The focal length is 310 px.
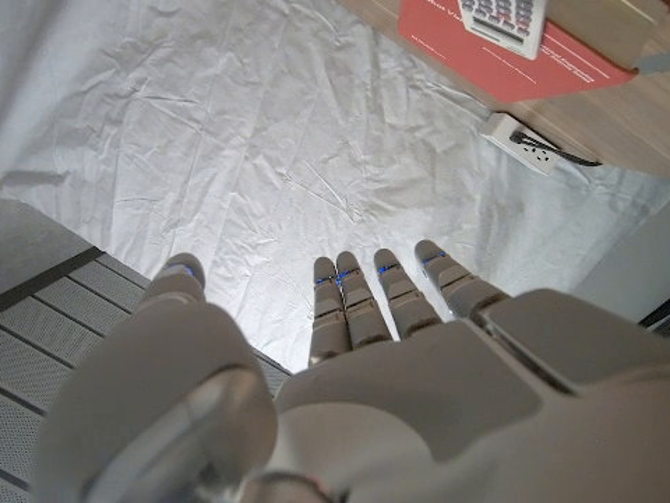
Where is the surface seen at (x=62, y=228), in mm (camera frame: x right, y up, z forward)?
(-1456, 113, 1525)

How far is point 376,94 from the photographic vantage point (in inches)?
27.48

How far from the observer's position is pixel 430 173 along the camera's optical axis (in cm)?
73.7

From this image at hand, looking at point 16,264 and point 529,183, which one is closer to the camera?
point 529,183

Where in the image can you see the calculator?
(501, 17)

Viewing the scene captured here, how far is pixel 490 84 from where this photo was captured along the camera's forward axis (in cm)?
38.2

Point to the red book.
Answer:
(501, 60)

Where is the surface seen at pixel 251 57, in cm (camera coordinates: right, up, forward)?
(-18.8, 39.5, 69.4)

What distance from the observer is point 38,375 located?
1.153 m

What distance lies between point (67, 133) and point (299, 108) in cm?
65.3

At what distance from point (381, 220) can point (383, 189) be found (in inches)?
2.71

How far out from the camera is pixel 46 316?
53.47 inches

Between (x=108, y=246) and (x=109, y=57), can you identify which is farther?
(x=108, y=246)

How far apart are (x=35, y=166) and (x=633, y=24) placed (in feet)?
4.094

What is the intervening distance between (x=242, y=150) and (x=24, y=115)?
63.3 cm

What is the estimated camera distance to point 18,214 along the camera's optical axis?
1.229 metres

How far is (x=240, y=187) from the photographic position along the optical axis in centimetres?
79.4

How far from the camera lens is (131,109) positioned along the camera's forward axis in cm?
75.4

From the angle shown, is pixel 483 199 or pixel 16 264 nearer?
pixel 483 199
